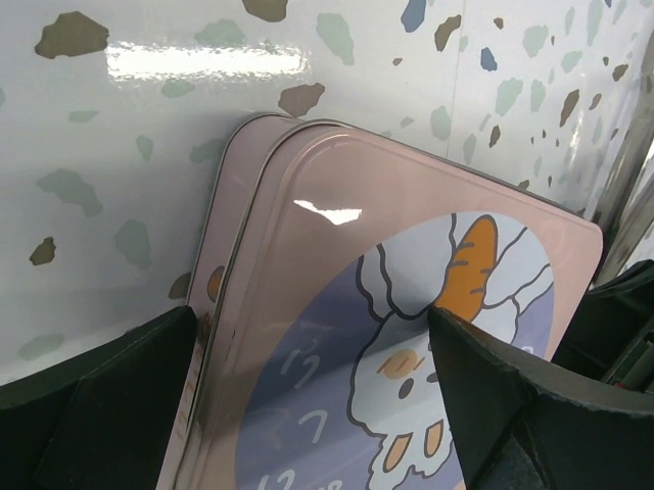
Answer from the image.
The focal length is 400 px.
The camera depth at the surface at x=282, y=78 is 5.9 inches.
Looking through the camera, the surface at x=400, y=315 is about 5.9 inches away.
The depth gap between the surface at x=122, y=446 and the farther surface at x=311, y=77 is 2.5 inches.
